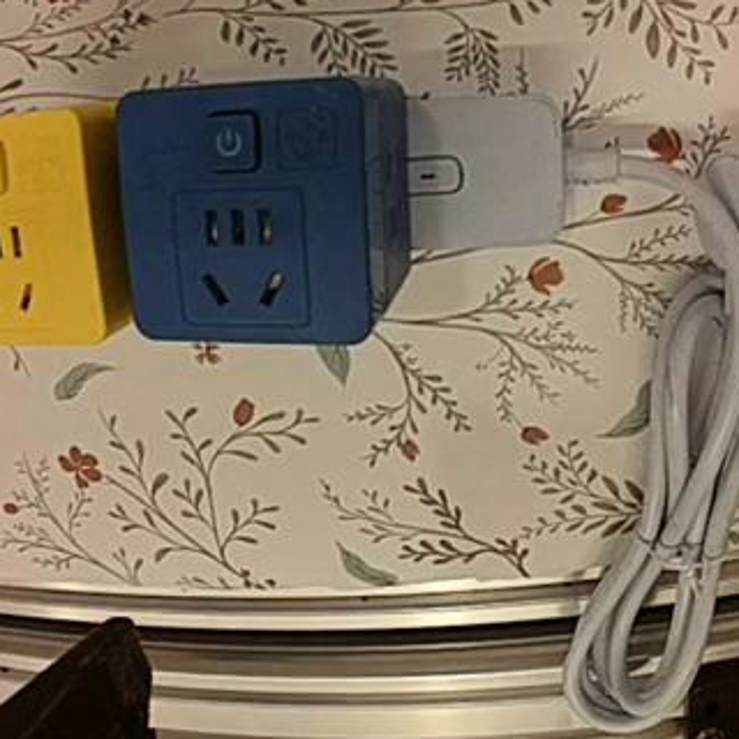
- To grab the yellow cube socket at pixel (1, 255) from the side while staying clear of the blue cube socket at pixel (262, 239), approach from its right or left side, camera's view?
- Left.
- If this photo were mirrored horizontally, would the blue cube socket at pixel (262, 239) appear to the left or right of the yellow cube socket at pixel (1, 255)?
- Left.
